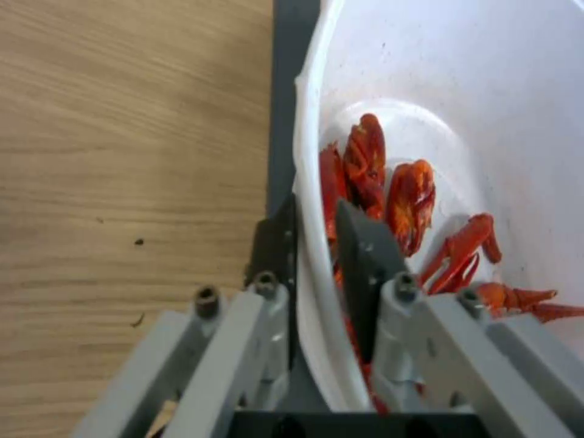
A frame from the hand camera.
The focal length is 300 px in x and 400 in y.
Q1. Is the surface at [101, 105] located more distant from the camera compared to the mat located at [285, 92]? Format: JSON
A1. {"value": false}

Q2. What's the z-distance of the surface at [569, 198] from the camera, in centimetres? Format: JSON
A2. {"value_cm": 17.5}

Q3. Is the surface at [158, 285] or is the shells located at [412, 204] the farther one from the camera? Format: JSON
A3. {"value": "shells located at [412, 204]"}

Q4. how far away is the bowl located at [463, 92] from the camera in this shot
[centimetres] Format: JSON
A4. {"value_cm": 18.9}

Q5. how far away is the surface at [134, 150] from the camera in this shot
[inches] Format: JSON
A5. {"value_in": 6.3}

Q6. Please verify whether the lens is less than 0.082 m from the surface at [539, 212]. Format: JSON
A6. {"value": false}

